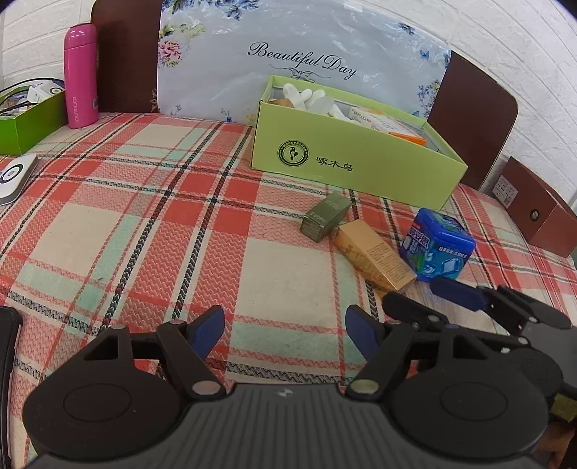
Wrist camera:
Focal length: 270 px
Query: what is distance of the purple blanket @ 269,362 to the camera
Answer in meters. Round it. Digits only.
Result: No purple blanket visible.
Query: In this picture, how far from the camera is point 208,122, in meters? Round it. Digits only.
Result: 0.40
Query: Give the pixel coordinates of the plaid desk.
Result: 144,224
